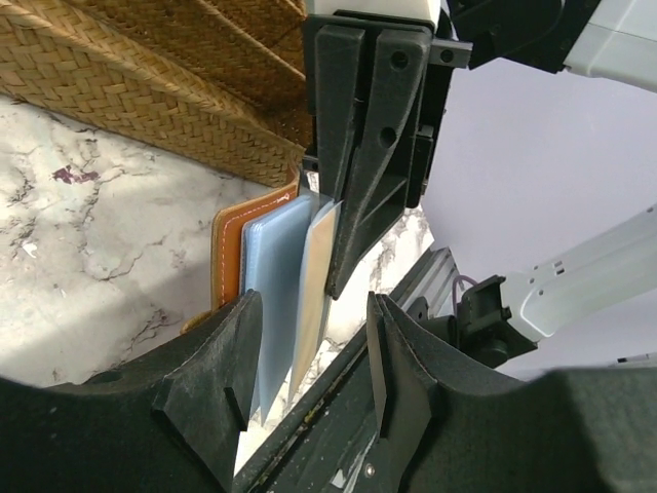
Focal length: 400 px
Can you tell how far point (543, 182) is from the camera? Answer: 66.7 cm.
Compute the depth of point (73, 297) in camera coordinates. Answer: 20.8 cm.
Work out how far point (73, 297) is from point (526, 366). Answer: 78.6 cm.
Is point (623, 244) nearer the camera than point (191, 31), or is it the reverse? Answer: Point (191, 31).
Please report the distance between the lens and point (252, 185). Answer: 35.5 cm.
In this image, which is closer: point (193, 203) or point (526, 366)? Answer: Point (193, 203).
